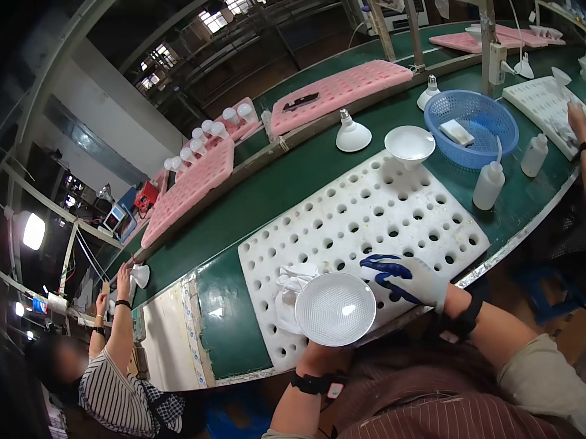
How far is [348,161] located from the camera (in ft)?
2.197

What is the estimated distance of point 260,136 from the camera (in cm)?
95.8

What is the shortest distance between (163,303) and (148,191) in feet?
2.194

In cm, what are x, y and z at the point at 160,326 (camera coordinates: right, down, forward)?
(-53.8, 41.3, 70.9)

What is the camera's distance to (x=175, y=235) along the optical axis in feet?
2.923

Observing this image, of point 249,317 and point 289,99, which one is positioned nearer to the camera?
point 249,317

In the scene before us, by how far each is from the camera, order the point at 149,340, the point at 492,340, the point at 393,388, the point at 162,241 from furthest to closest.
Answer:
the point at 162,241 > the point at 149,340 > the point at 393,388 > the point at 492,340

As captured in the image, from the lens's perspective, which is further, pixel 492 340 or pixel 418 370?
pixel 418 370

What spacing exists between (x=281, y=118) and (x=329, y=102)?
0.609 ft

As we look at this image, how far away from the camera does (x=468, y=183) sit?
1.462 feet

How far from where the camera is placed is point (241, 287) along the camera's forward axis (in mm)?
617

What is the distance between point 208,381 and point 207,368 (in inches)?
1.77

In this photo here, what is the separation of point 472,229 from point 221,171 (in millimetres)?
754

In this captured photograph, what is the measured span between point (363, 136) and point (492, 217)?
1.449 feet

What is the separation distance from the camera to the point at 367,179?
0.544m

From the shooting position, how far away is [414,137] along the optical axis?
47.1 cm

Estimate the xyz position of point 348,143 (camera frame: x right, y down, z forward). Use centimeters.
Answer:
(16.5, -23.2, 64.2)

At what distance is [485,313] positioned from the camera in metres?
0.222

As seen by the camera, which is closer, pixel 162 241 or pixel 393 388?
pixel 393 388

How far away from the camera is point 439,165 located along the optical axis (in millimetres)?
510

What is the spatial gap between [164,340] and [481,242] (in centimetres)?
104.0

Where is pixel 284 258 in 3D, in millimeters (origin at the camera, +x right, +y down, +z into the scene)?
(-21, 95, 548)

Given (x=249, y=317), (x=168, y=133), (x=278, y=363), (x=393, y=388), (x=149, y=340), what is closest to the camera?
(x=393, y=388)
